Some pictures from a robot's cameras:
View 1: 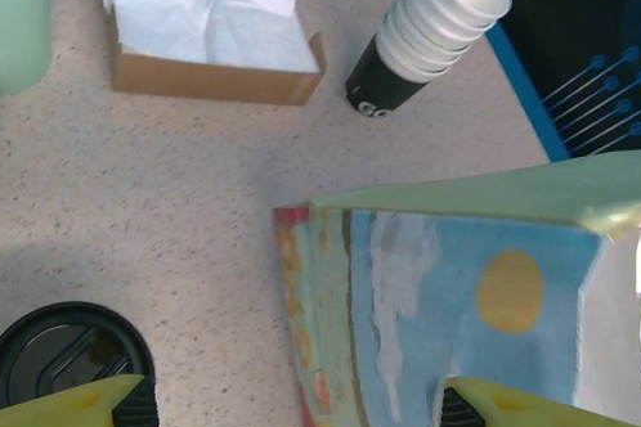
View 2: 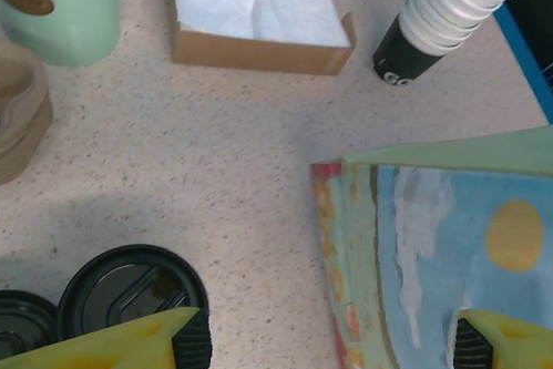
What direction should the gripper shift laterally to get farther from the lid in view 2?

Right.

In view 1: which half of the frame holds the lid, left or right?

Left.

